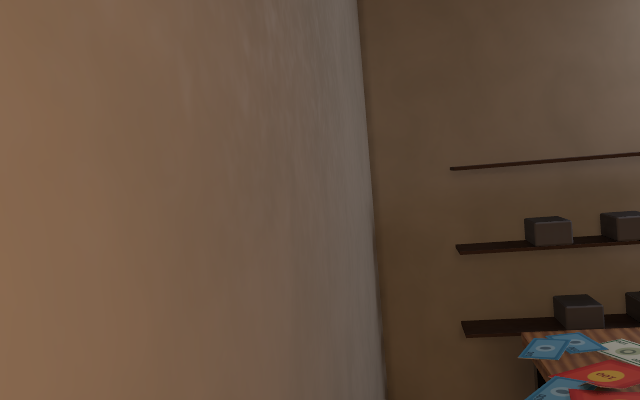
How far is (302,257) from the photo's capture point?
106.7cm

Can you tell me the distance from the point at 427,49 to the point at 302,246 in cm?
244.4

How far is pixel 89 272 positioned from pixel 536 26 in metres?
3.241

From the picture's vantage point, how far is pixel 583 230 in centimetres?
320.0

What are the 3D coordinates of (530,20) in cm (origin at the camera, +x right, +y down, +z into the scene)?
(111.9, -95.4, 317.6)

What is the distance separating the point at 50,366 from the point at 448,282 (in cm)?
314.2

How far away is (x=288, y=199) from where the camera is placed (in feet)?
3.218

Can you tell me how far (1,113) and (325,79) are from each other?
1352 mm

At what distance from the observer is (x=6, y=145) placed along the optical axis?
294mm

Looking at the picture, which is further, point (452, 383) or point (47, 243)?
point (452, 383)

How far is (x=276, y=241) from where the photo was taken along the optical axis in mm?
869

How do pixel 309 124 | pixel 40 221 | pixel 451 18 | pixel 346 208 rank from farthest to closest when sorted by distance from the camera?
pixel 451 18, pixel 346 208, pixel 309 124, pixel 40 221

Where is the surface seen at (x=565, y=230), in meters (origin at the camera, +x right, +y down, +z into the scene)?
(1.186, 0.147, 2.887)

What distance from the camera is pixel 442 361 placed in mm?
3346

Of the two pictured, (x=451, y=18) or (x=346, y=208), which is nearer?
(x=346, y=208)

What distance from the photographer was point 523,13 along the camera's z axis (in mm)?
3179

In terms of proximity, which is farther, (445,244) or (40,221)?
(445,244)

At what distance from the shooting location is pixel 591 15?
313.2 cm

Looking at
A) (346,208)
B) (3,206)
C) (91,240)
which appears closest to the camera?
(3,206)

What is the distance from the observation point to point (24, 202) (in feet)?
0.999

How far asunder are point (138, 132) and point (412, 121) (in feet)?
9.670

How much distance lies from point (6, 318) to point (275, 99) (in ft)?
2.273

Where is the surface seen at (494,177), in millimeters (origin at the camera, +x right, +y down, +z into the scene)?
(949, -122, 3249)
